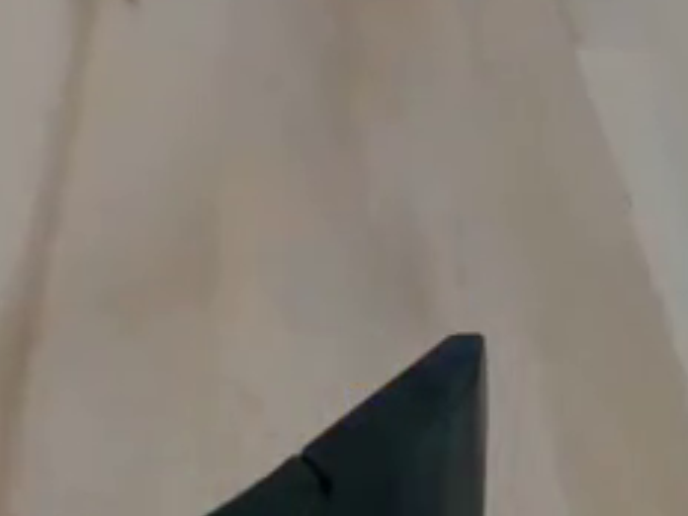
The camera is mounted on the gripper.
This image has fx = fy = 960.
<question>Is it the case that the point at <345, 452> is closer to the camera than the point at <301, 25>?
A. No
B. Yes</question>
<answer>B. Yes</answer>
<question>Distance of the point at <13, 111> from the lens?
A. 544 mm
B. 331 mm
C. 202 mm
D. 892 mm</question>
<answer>B. 331 mm</answer>
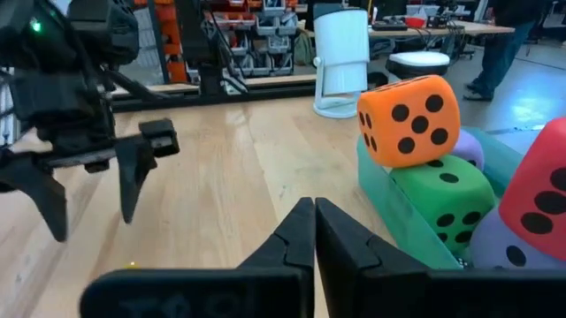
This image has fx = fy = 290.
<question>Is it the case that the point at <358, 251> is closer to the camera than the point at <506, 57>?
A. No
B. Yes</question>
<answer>B. Yes</answer>
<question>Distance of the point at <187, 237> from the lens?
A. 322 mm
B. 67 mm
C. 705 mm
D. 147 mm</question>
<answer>A. 322 mm</answer>
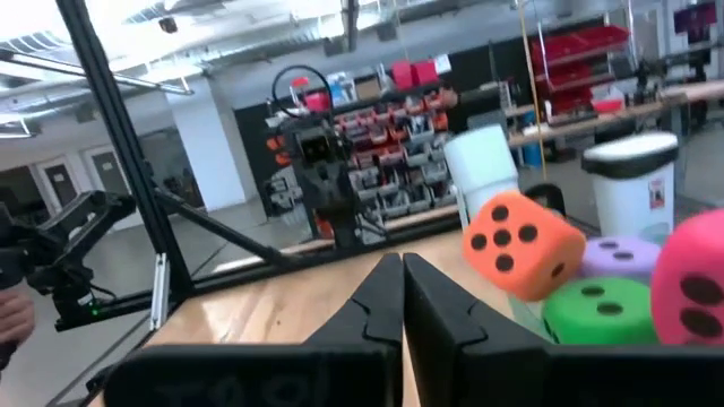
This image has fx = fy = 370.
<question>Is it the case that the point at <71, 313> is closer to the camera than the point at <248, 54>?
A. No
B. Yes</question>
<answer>B. Yes</answer>
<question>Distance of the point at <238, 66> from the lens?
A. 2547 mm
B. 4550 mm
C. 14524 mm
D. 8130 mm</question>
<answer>B. 4550 mm</answer>
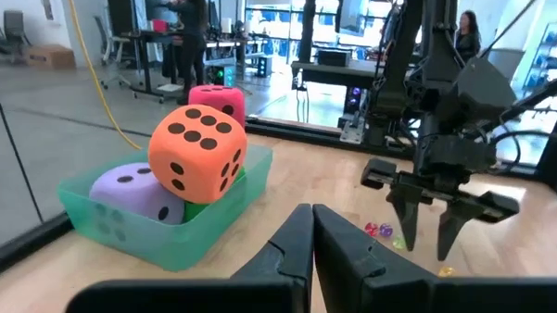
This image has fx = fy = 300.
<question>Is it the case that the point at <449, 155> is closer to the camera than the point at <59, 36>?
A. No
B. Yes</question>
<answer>B. Yes</answer>
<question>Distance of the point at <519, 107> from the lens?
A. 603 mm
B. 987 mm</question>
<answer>A. 603 mm</answer>
